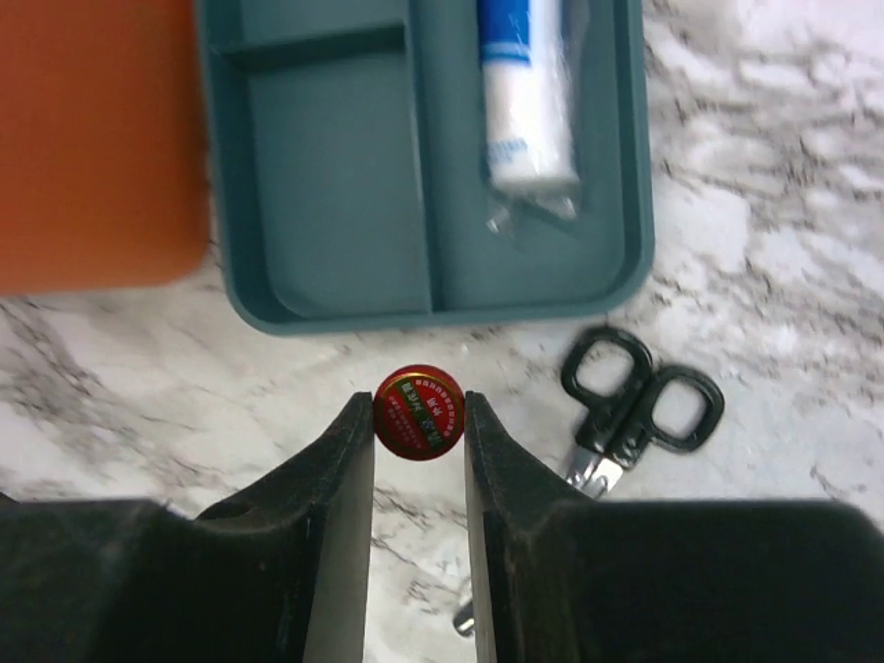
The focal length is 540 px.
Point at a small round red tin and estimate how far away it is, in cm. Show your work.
Location: (419, 417)
Edge pixels: (419, 365), (419, 460)
Span in pixels = 460 - 365 = 95 px
Physical span: about 2.6 cm
Distance from the camera = focal length * physical span / span in pixels = 540 * 2.6 / 95 = 14.8 cm
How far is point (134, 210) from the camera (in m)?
0.181
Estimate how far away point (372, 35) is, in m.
0.198
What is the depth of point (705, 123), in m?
0.199
